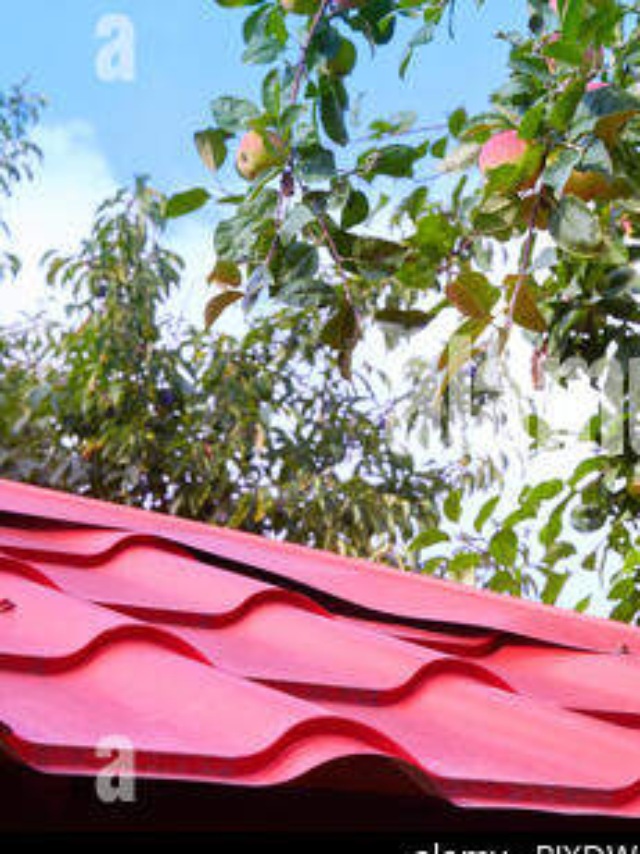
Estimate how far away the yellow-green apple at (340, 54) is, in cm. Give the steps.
Edges: (351, 41), (331, 75)
Actual span ≈ 5.8 cm
Apparent span = √((351 - 331)² + (75 - 41)²) = 39 px
Focal length ≈ 1460 px
Depth = focal length · actual span / apparent span = 1460 · 5.8 / 39 = 217.1 cm
